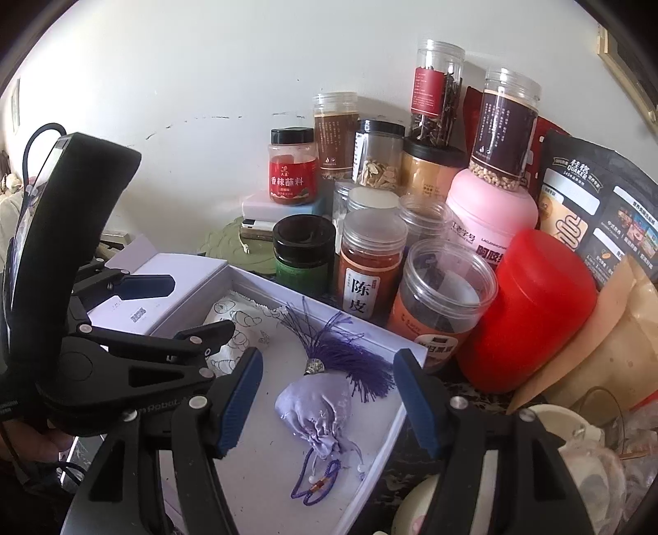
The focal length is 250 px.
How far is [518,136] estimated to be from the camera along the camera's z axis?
150 millimetres

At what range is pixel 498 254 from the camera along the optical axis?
8.27 inches

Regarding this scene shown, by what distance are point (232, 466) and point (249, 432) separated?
0.122 feet

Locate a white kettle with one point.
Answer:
(575,457)

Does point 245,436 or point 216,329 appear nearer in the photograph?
point 216,329

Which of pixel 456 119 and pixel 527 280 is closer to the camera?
pixel 527 280

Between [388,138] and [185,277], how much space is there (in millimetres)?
285

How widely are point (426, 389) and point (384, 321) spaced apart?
18.5 centimetres

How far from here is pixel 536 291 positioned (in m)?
0.141

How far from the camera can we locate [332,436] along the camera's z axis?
0.165 meters

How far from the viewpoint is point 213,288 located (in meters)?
0.255

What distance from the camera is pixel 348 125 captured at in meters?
0.270

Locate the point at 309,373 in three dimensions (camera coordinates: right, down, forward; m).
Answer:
(-0.016, 0.082, 0.224)

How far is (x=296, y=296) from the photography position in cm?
24.1

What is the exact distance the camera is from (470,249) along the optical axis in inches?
8.48

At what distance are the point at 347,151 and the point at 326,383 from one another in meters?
0.268

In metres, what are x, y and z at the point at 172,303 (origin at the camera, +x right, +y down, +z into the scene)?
(-0.154, 0.019, 0.220)

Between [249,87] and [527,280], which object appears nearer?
[527,280]
